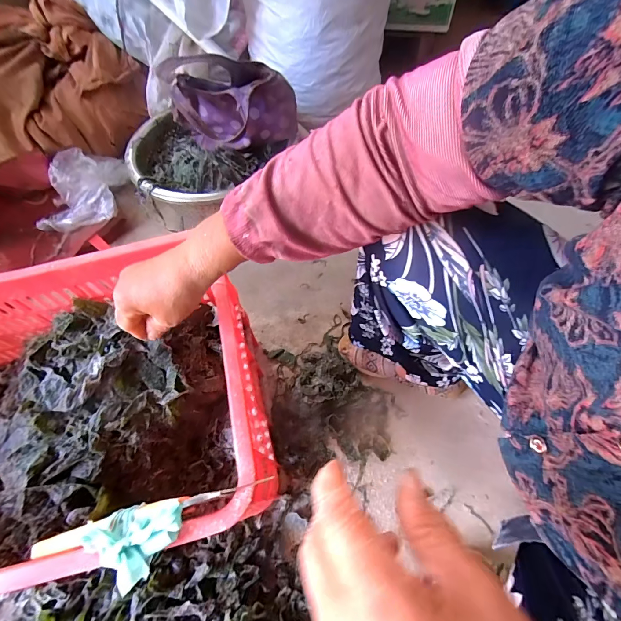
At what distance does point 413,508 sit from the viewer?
0.481ft

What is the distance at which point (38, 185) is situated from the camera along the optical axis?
0.866 metres

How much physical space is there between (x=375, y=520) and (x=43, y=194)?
1131 mm

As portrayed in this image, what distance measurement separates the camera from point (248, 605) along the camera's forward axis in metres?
0.441

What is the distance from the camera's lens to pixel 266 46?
0.854 m

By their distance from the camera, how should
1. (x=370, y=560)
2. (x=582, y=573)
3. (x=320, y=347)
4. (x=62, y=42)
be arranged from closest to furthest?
(x=370, y=560), (x=582, y=573), (x=320, y=347), (x=62, y=42)

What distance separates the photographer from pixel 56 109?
910mm

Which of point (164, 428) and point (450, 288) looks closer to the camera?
point (450, 288)

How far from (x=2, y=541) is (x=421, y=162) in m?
0.644

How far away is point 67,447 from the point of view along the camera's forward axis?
434mm

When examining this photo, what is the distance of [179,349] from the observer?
508 mm

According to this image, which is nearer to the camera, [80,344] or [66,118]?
[80,344]

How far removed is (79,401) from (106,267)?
18.5 centimetres

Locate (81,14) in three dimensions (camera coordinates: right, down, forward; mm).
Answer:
(-605, -782, 864)

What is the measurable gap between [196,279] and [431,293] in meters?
0.216

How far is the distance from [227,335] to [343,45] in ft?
2.750

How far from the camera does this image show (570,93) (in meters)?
0.149

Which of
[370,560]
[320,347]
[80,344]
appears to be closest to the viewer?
[370,560]

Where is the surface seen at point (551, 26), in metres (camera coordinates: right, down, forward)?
(0.108, -0.127, 0.147)

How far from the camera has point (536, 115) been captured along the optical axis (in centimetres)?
16.1

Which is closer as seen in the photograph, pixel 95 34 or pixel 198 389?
pixel 198 389

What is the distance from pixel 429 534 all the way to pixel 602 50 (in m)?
0.212

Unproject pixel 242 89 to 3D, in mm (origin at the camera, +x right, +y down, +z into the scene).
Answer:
(-137, -442, 656)
